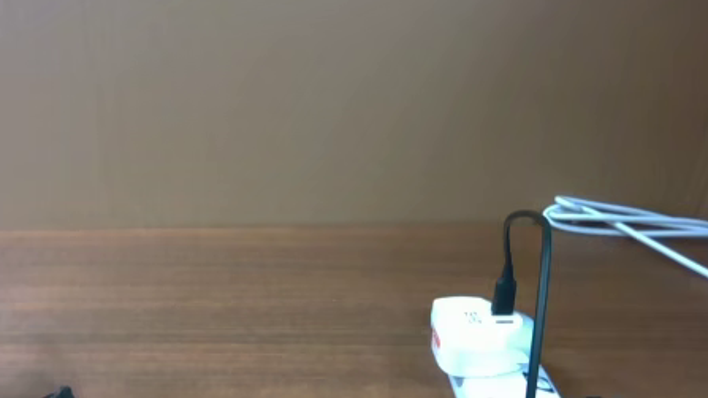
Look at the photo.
Find the depth of the spot at pixel column 373, row 352. I need it in mm. Return JSON.
Answer: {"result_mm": 413}
Find the depth of the spot at pixel column 168, row 2. I need it in mm. Return JSON.
Answer: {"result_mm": 546}
Is it the spot at pixel column 664, row 313 or the spot at pixel column 285, row 381 that's farther from the camera? Return JSON.
Answer: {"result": "spot at pixel column 664, row 313"}
Depth to the spot at pixel column 26, row 354, please. I need it in mm. Return JSON.
Answer: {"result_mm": 390}
Would you say the spot at pixel column 376, row 21 sits under 900 millimeters away from the camera? Return JSON.
Answer: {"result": true}
Depth estimate for the spot at pixel column 11, row 270, please. I need it in mm. Return JSON.
Answer: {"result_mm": 516}
Give the 3D distance separating the spot at pixel column 664, row 313 and the spot at pixel column 376, row 21. I need it in mm. Return JSON.
Answer: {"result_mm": 411}
